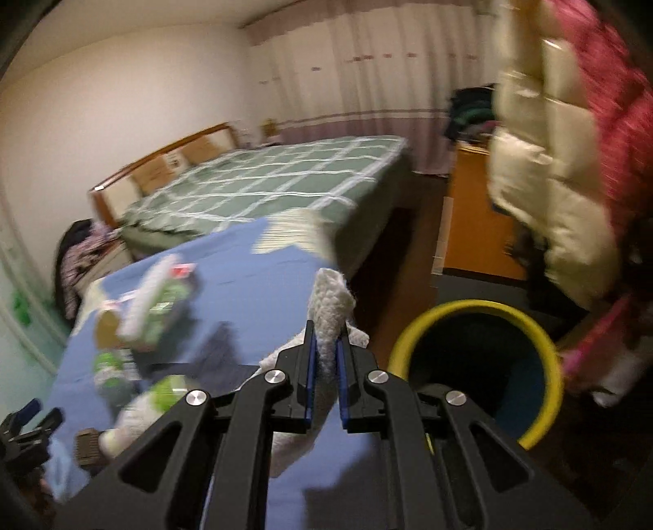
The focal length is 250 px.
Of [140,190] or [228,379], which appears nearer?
[228,379]

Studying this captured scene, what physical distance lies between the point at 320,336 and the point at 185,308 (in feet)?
1.069

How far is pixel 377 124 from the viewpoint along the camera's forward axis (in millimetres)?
2497

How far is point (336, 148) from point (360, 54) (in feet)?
4.955

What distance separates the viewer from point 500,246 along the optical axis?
1.890 feet

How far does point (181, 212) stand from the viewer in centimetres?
137.6

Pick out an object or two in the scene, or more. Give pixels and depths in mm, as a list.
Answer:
- bin [412,334]: 303 mm
- blue cloth [253,261]: 411 mm
- white tissue [332,304]: 113 mm

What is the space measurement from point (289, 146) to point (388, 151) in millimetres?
1214

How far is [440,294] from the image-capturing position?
23.22 inches

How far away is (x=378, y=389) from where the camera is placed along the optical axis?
71mm

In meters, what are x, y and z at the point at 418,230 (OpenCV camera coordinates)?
(0.738, -0.284, 1.852)

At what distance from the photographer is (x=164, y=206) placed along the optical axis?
5.329 feet

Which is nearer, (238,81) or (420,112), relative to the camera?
(420,112)

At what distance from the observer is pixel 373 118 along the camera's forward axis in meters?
2.476

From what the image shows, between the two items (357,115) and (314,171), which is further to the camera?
(357,115)

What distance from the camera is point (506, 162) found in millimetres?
250

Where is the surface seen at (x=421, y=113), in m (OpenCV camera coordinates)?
(1.050, -1.650, 2.192)

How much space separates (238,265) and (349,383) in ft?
1.215
